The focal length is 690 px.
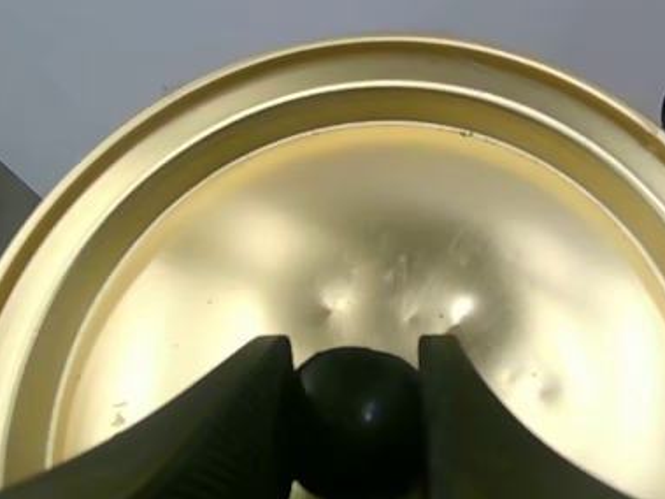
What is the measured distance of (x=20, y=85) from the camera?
52.0 centimetres

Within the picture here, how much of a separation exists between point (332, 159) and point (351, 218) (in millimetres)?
15

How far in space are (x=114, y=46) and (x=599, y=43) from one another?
0.326m

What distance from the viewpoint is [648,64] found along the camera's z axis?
42.9 cm

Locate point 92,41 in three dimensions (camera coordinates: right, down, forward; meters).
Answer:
(-0.161, -0.141, 0.475)

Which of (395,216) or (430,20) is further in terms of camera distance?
(430,20)

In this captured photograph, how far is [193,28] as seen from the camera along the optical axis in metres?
0.455

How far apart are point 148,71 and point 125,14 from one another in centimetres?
5.1

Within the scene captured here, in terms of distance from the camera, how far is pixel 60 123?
55.4cm

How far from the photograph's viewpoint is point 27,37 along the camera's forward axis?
1.570ft

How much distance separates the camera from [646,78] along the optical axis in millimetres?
438

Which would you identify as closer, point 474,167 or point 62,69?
point 474,167

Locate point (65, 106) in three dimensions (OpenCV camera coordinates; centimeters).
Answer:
(-19.9, -10.9, 53.7)

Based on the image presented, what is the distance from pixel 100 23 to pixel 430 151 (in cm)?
37.8

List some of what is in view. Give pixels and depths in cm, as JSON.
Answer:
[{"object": "lid", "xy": [385, 194], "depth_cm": 14.9}]

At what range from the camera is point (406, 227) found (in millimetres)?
147

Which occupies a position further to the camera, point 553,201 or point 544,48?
point 544,48

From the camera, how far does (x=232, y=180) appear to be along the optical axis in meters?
0.157
